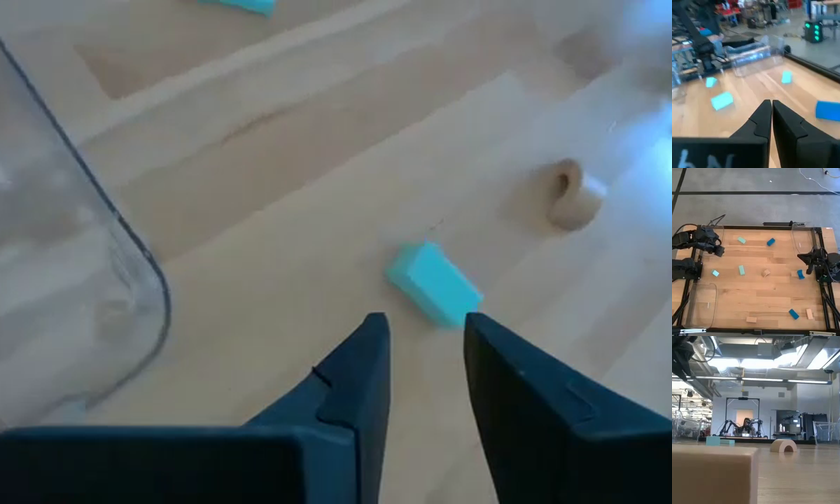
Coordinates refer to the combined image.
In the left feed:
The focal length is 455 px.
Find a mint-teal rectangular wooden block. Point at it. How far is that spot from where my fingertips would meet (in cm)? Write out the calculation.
Where the fingertips would meet: at (422, 337), depth ≈ 11.0 cm
Mint-teal rectangular wooden block: at (434, 284), depth ≈ 31.5 cm
Forward = object depth − fingertip depth = 31.5 − 11.0 = 20.5 cm
Right of the fingertips ≈ 2.7 cm
Down from the fingertips ≈ 0.0 cm
Distance = √(forward² + right² + down²) = √(20.5² + 2.7² + 0.0²) = 20.7 cm
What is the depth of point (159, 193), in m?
0.265
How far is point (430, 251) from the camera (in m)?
0.316
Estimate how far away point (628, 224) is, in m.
0.448
